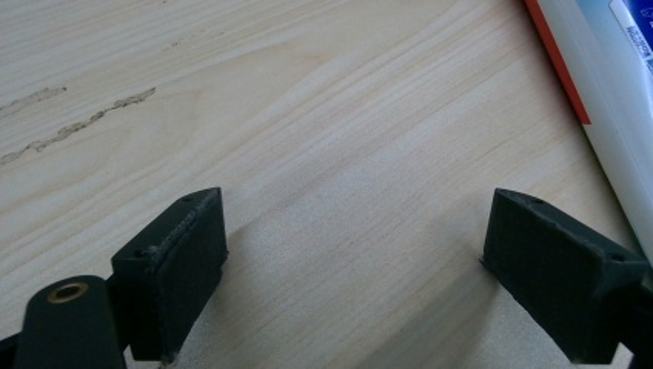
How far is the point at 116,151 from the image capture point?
0.124 meters

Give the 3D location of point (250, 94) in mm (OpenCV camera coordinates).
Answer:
(-31, -37, 137)

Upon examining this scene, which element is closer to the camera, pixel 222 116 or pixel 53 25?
pixel 222 116

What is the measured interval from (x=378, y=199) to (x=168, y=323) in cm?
7.3

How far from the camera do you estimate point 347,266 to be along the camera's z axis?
104mm

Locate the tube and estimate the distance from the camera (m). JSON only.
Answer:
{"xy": [609, 93], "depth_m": 0.118}

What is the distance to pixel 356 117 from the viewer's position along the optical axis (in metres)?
0.131

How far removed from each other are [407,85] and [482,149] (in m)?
0.040

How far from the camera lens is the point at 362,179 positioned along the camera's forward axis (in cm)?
11.8

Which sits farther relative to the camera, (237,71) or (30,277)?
(237,71)

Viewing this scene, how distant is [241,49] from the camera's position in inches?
5.86

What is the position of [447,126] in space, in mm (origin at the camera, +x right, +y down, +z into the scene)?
(47, -22, 129)

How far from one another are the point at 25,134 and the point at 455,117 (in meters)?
0.166

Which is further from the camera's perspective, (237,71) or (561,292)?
(237,71)

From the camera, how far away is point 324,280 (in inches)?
4.02

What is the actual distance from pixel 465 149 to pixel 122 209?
12.3 cm

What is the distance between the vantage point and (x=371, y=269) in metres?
0.103

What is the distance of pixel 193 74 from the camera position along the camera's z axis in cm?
14.2
